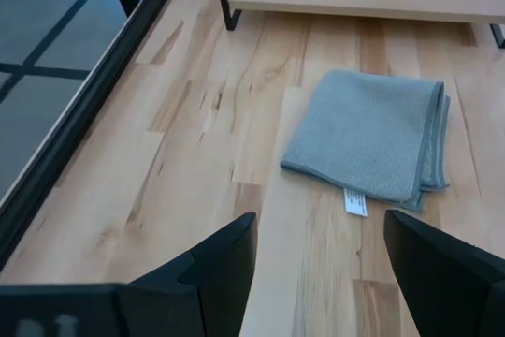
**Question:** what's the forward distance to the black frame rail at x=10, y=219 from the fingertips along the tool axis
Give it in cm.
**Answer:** 15.8cm

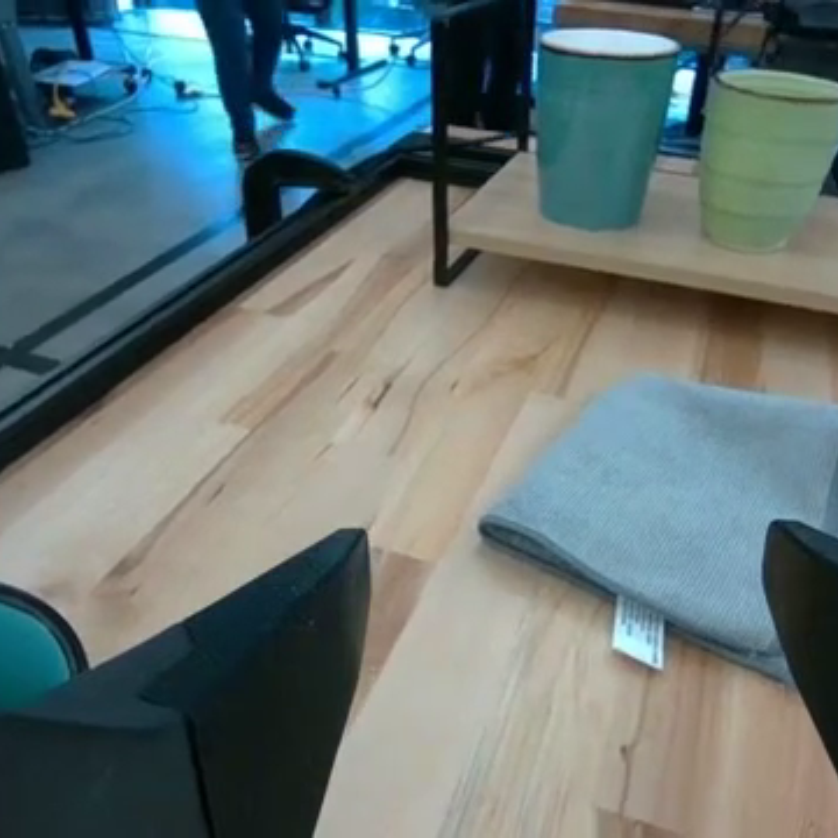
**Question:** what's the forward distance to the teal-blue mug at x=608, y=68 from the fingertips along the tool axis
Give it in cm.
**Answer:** 41.4cm

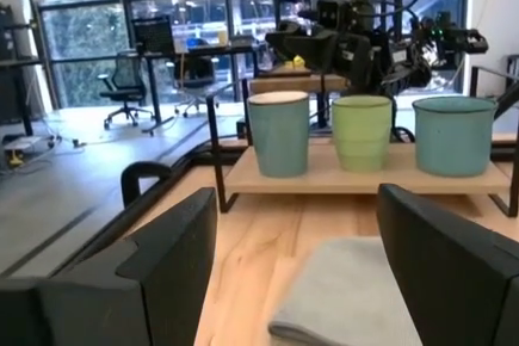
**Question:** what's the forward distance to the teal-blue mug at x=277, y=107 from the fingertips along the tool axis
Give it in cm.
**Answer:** 43.7cm

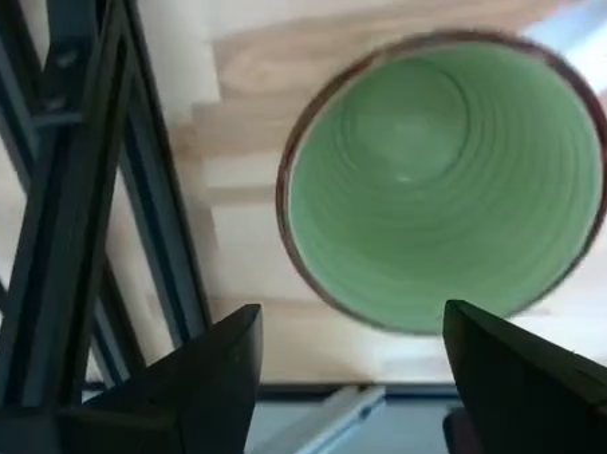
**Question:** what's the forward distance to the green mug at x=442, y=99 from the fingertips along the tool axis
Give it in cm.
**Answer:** 11.6cm

